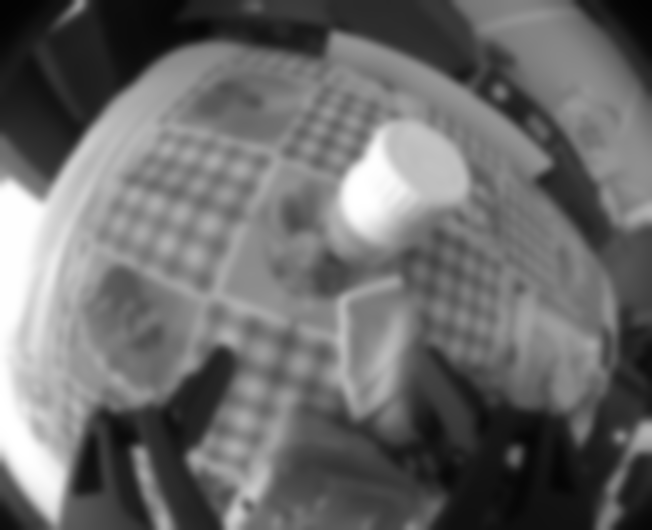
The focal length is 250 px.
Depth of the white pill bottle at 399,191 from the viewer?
~9.2 cm
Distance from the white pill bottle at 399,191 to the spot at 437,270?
~13.0 cm
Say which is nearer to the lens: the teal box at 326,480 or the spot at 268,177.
the teal box at 326,480
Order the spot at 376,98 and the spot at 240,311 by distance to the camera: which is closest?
the spot at 240,311
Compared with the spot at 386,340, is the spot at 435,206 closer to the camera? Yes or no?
yes
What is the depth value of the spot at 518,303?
~20.2 cm
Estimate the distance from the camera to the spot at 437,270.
~20.0 cm
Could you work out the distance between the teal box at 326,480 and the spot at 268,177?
~20.1 cm
